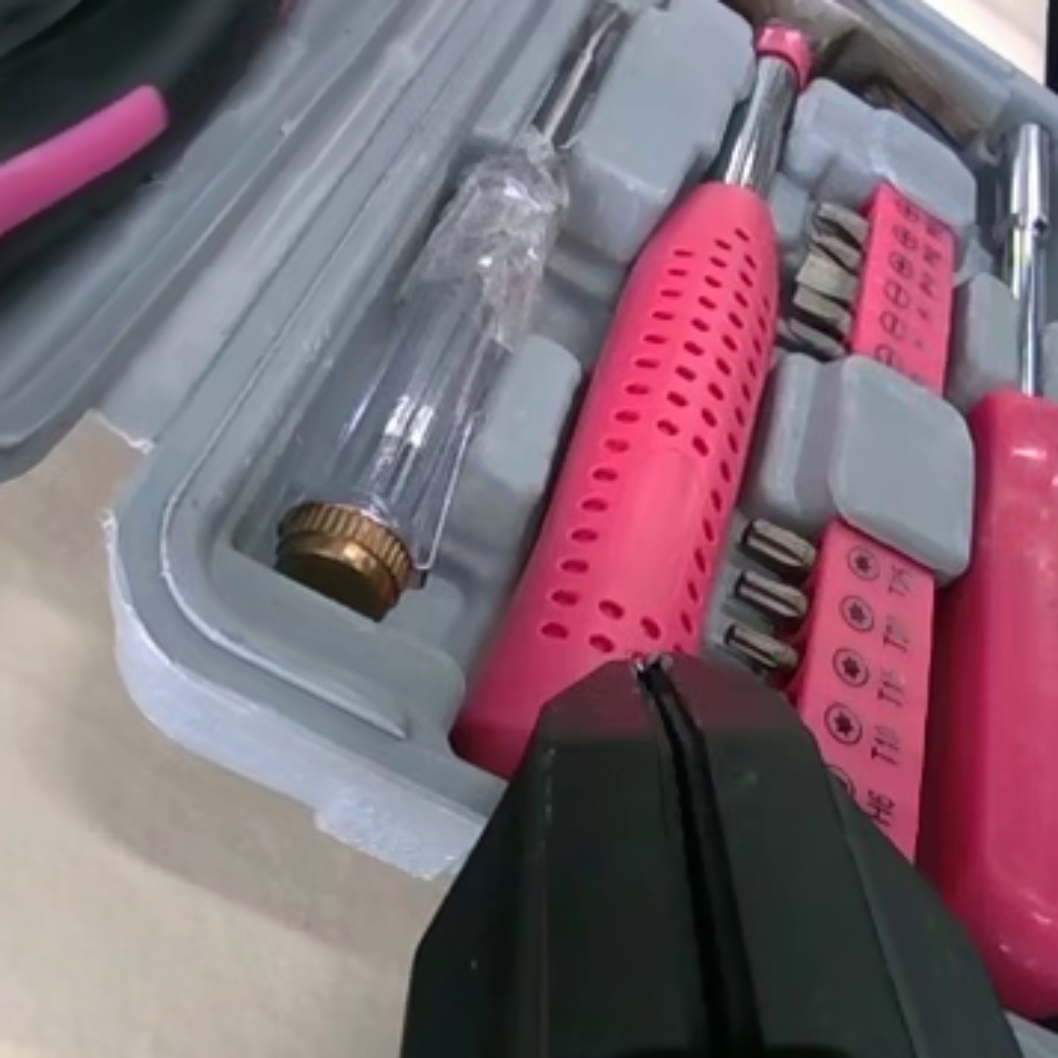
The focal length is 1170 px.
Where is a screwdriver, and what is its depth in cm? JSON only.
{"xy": [626, 561], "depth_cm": 11.4}
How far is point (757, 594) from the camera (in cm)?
13.1
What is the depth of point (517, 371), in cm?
12.4
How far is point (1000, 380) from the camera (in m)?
0.163
